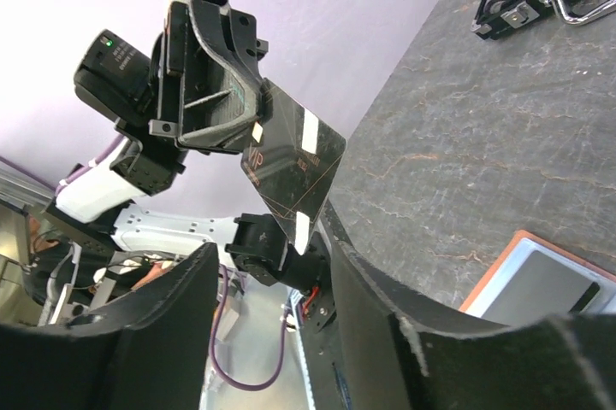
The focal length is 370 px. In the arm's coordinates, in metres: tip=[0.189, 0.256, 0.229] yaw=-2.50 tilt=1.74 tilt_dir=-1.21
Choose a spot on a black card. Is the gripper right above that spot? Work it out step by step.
Black card: at (293, 154)
Going straight down, the gripper lands at: (602, 409)
Gap right in the picture: about 0.024 m (measured parallel to the ground, though from here the point appears left of the landing spot)
Gap up in the picture: about 0.041 m
Picture right, in the arm's axes = (cos(yaw), sin(yaw)) = (cos(-2.50), sin(-2.50)) = (-0.801, -0.598)
Picture up, in the arm's axes = (-sin(yaw), cos(yaw)) = (0.598, -0.801)
Move = gap right * picture right + gap up * picture up = 0.024 * (-0.801, -0.598) + 0.041 * (0.598, -0.801) = (0.005, -0.047) m
Target = tip + move = (0.189, 0.256) + (0.005, -0.047) = (0.194, 0.209) m
Length of the move = sqrt(0.005^2 + (-0.047)^2) = 0.047 m
Lined up (within 0.02 m)? 0.047 >= 0.02, so no
